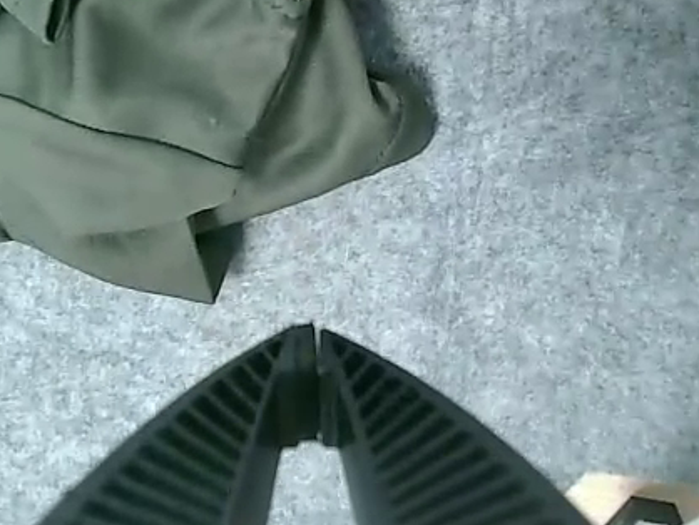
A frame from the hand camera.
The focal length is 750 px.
1. What is the distance between the camera and the spot at <265, 442>, in centimeters? Leave out the unit.
10.8
2. How far off is the spot at <368, 433> from whoever took this picture, in centimeters? Leave out the unit.
10.3
3. Depth to the spot at <201, 430>, please. (in centimeters) Leave out the unit.
10.3
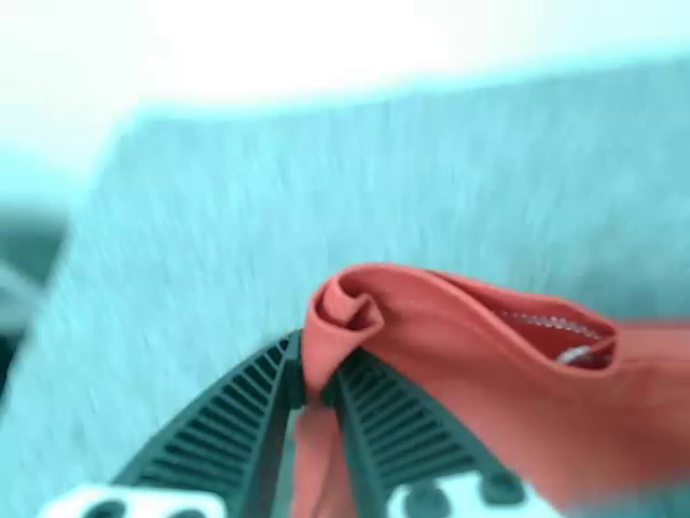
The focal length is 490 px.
4. What is the distance between the camera and the spot at <54, 343>, in centimeters? Leave out the unit.
49.9
5. How far off is the spot at <658, 29> from whoever took this picture, in centimeters? Leave out the unit.
44.4
6. Depth to the spot at <28, 502>, please. (in centimeters) Leave out the unit.
41.9
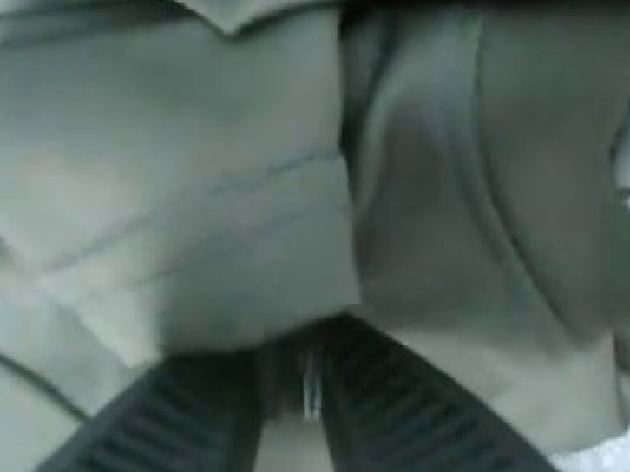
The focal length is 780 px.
7. What is the distance between the camera and the spot at <330, 212>, in centimeters? Leave out the unit.
9.5
8. How far off is the spot at <18, 103> from whoever took this picture, in centimeters? Leave out the unit.
9.7
9. Depth to the spot at <283, 52>, please. (in centimeters) Leave out the unit.
9.5
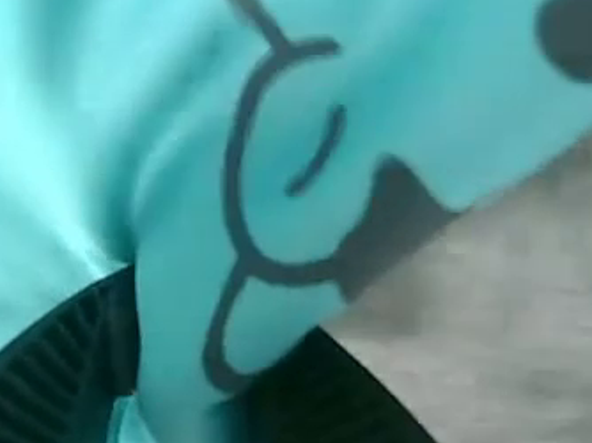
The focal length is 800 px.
10. What is the distance between the camera and the spot at <66, 328>, in centimeters? Leave out the unit.
11.2
11. How far off is the spot at <378, 355> from whoever took this picture, in centimeters? Leave out the unit.
15.9
12. Depth to the spot at <185, 305>, please. (in centimeters) Leave out the unit.
11.8
